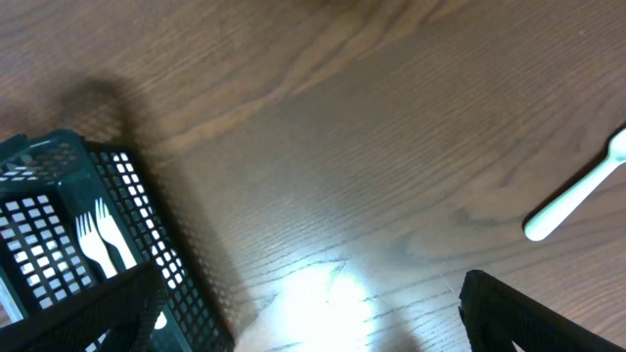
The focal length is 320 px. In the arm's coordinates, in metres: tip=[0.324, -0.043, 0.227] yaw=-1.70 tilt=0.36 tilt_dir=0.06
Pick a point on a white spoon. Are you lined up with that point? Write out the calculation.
White spoon: pixel (558, 210)
Going straight down, the gripper lands at: (328, 191)
Offset right in the picture ≈ 0.228 m
Offset up in the picture ≈ -0.016 m
Picture right, in the arm's axes = (cos(yaw), sin(yaw)) = (cos(-1.70), sin(-1.70)) = (-0.129, -0.992)
Picture up, in the arm's axes = (-sin(yaw), cos(yaw)) = (0.992, -0.129)
Move = offset right × picture right + offset up × picture up = 0.228 × (-0.129, -0.992) + (-0.016) × (0.992, -0.129) = (-0.045, -0.224) m
Target = tip + move = (0.324, -0.043) + (-0.045, -0.224) = (0.279, -0.267) m
Distance to move = √((-0.045)² + (-0.224)²) = 0.228 m
Lined up (within 0.02 m)? 0.228 ≥ 0.02, so no
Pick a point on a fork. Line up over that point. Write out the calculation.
Fork: pixel (90, 241)
Going straight down, the gripper lands at: (328, 191)
Offset right in the picture ≈ -0.260 m
Offset up in the picture ≈ -0.057 m
Picture right, in the arm's axes = (cos(yaw), sin(yaw)) = (cos(-1.70), sin(-1.70)) = (-0.129, -0.992)
Picture up, in the arm's axes = (-sin(yaw), cos(yaw)) = (0.992, -0.129)
Move = offset right × picture right + offset up × picture up = -0.260 × (-0.129, -0.992) + (-0.057) × (0.992, -0.129) = (-0.023, 0.265) m
Target = tip + move = (0.324, -0.043) + (-0.023, 0.265) = (0.301, 0.222) m
Distance to move = √((-0.023)² + 0.265²) = 0.266 m
Already lined up (within 0.02 m)? 0.266 ≥ 0.02, so no
